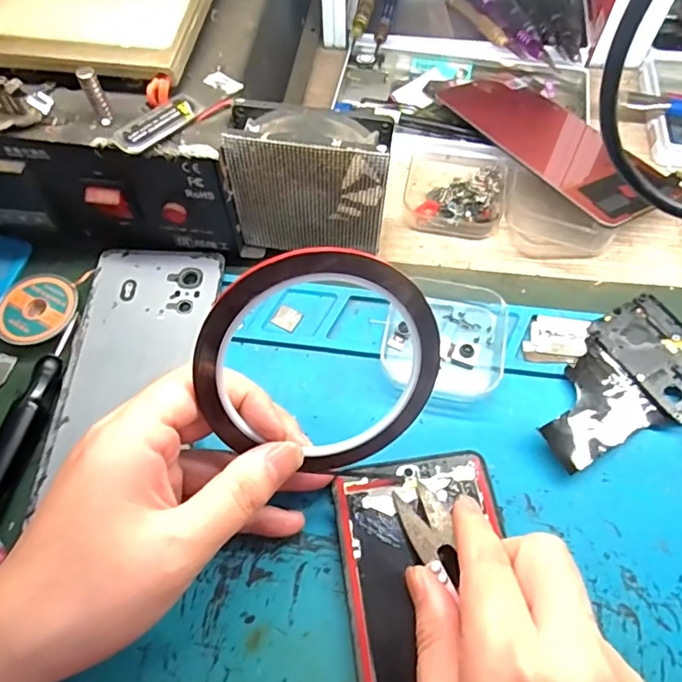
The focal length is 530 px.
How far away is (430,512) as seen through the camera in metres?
0.24

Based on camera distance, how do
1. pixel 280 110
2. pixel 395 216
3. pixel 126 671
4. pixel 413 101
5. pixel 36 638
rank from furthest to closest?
pixel 413 101
pixel 395 216
pixel 280 110
pixel 126 671
pixel 36 638

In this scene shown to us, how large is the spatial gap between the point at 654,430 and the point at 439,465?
112 millimetres

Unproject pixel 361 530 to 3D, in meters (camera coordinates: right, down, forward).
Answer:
(0.009, 0.088, 0.245)

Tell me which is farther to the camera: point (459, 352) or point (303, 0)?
point (303, 0)

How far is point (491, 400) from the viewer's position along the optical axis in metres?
0.28

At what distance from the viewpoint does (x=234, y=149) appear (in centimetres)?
25.5

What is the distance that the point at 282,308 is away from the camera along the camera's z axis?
30.5cm

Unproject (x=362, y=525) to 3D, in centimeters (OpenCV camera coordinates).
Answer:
(1.0, 8.5, 24.6)

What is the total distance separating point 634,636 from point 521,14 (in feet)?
1.35

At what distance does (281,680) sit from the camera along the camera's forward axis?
8.80 inches

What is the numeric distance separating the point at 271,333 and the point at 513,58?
280mm

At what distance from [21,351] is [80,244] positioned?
71 mm

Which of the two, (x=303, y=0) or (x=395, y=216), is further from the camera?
(x=303, y=0)

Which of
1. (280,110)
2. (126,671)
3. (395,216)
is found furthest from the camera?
(395,216)

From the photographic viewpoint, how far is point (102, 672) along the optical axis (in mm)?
226

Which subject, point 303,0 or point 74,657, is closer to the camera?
point 74,657

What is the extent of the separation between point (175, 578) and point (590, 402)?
211mm

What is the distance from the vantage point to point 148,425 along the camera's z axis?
0.19 m

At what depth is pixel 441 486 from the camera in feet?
0.83

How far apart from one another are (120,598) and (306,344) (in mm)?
155

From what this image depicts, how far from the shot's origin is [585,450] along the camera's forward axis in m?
0.26

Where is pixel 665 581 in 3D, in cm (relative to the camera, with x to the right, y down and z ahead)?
(14.6, 10.8, 23.9)
